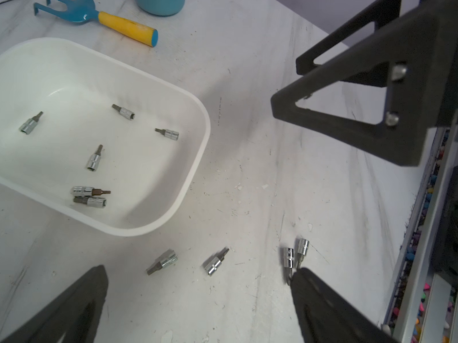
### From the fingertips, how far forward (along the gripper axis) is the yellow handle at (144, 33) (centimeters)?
32.4 centimeters ahead.

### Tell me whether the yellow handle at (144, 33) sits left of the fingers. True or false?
true

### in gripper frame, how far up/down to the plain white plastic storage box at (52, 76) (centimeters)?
You'd move 7.5 centimeters up.

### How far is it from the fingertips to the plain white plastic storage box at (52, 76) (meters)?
roughly 0.307 meters

